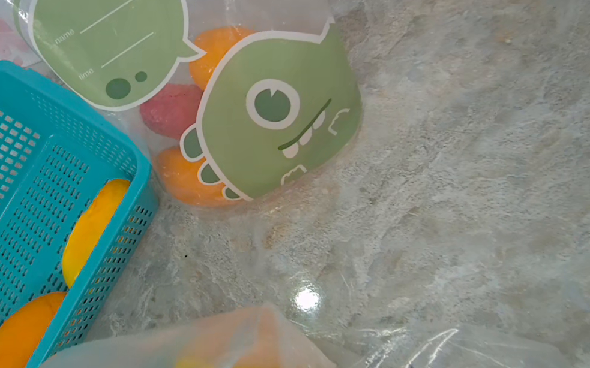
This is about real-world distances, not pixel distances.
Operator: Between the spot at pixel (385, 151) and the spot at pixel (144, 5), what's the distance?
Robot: From the spot at pixel (385, 151) to the spot at pixel (144, 5) it is 25.9 cm.
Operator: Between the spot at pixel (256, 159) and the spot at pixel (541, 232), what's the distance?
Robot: From the spot at pixel (256, 159) to the spot at pixel (541, 232) it is 24.3 cm.
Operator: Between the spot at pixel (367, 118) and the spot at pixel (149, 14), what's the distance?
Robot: From the spot at pixel (367, 118) to the spot at pixel (149, 14) it is 24.0 cm.
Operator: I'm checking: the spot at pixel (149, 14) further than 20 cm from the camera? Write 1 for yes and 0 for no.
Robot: 1
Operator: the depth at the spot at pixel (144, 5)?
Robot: The image puts the spot at pixel (144, 5) at a depth of 27.9 cm.
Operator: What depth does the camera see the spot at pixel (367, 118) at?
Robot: Seen from the camera, the spot at pixel (367, 118) lies at a depth of 43.5 cm.
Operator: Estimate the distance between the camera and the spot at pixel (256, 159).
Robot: The camera is separated from the spot at pixel (256, 159) by 36.5 cm.
